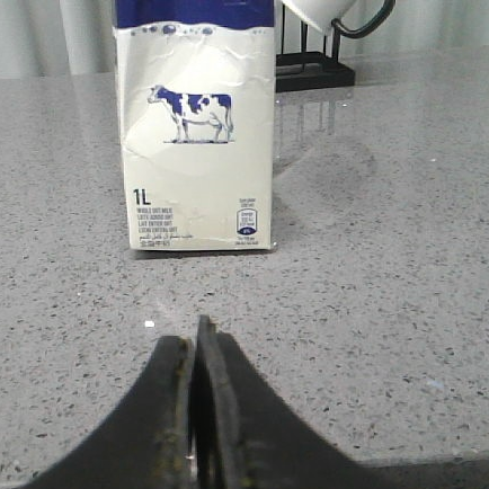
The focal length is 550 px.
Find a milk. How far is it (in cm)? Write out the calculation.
Location: (195, 59)
Edges: (119, 125), (272, 125)
Size in the image = 272 − 119 = 153 px
Physical size ≈ 7.1 cm
Distance = focal length × physical size ÷ size in the image = 550 × 7.1 ÷ 153 = 25.5 cm
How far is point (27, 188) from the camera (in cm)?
39.4
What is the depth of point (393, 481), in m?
0.187
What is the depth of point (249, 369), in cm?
10.1
